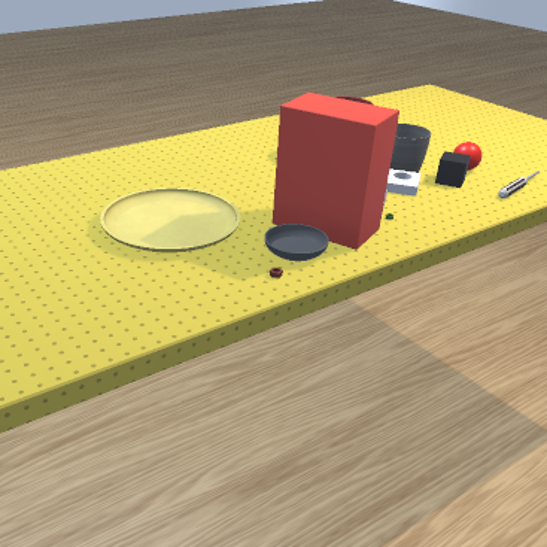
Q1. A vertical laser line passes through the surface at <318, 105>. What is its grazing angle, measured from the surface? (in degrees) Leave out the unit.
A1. 89

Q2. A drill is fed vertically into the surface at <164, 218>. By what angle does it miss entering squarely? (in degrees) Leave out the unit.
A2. 0

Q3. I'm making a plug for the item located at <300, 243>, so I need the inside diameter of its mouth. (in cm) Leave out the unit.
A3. 7

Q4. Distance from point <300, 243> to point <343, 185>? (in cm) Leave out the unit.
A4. 9

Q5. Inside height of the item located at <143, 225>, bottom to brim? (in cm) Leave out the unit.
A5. 1

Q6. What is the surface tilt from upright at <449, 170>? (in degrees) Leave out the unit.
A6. 0

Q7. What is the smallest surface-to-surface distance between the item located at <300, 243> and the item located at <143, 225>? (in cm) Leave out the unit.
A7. 4

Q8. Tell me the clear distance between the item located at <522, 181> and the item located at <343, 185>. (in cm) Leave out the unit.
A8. 21

